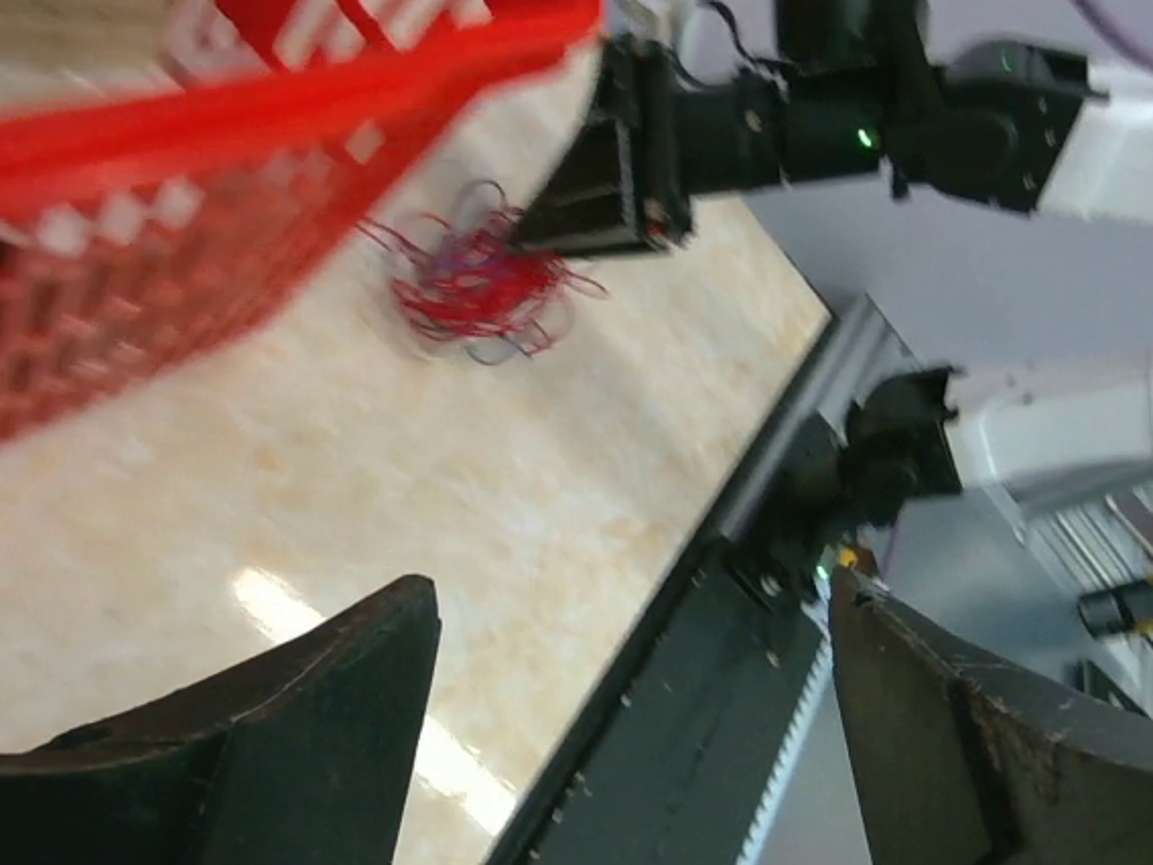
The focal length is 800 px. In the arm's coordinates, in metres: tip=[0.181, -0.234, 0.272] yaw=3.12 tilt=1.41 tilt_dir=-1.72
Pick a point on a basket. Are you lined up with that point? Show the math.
Basket: at (141, 228)
Going straight down, the gripper lands at: (274, 768)
Gap right in the picture ≈ -0.099 m
Gap up in the picture ≈ 0.105 m
Picture right, in the arm's axes = (cos(yaw), sin(yaw)) = (cos(3.12), sin(3.12)) = (-1.000, 0.022)
Picture up, in the arm's axes = (-sin(yaw), cos(yaw)) = (-0.022, -1.000)
Move = gap right · picture right + gap up · picture up = -0.099 · (-1.000, 0.022) + 0.105 · (-0.022, -1.000) = (0.097, -0.107) m
Target = tip + move = (0.181, -0.234) + (0.097, -0.107) = (0.278, -0.341) m
Length of the move = √(0.097² + (-0.107)²) = 0.144 m
Lined up (within 0.02 m)? 0.144 ≥ 0.02, so no
